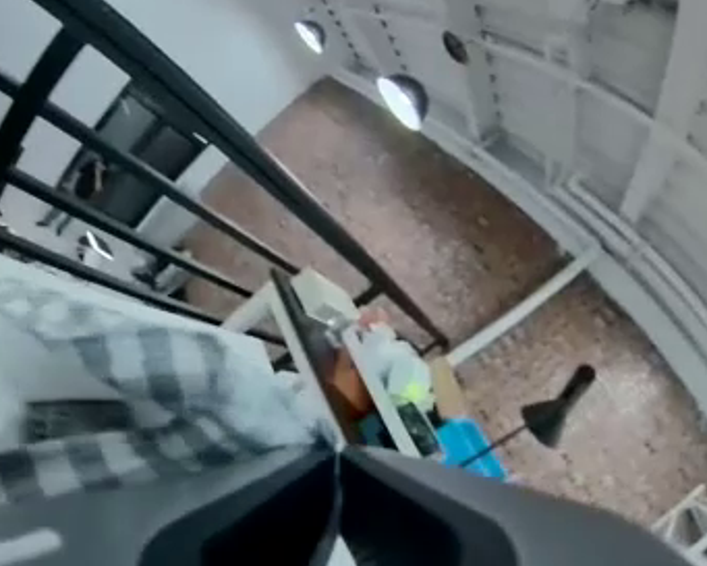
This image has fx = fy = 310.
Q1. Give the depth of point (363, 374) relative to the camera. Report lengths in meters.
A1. 0.68 m

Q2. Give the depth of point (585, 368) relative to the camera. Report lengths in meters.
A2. 0.54 m

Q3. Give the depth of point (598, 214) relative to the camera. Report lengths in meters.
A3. 2.21 m

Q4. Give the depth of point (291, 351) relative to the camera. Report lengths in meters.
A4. 0.83 m

